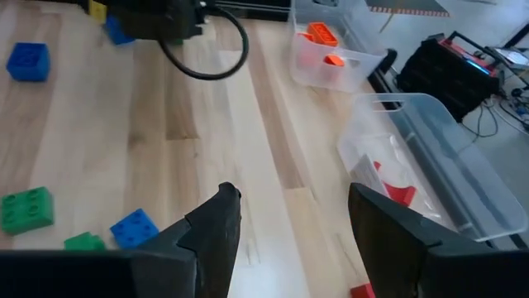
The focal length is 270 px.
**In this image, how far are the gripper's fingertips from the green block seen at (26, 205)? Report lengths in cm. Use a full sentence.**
The Euclidean distance from the gripper fingertips to the green block seen at (26, 205) is 26.4 centimeters.

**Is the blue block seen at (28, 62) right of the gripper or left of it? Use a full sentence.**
The side of the gripper that the blue block seen at (28, 62) is on is the left.

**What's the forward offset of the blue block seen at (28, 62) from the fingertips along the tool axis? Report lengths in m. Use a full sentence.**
The axial distance from the jaws to the blue block seen at (28, 62) is 0.245 meters.

